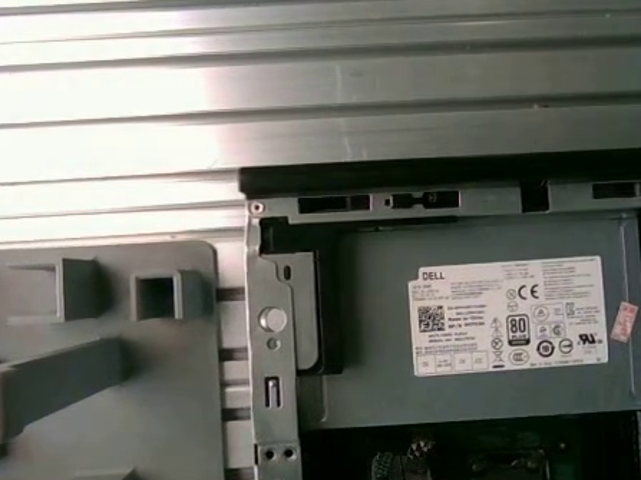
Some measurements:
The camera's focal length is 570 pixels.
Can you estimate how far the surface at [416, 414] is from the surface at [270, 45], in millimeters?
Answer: Approximately 275 millimeters
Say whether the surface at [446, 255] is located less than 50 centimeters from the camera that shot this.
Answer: Yes
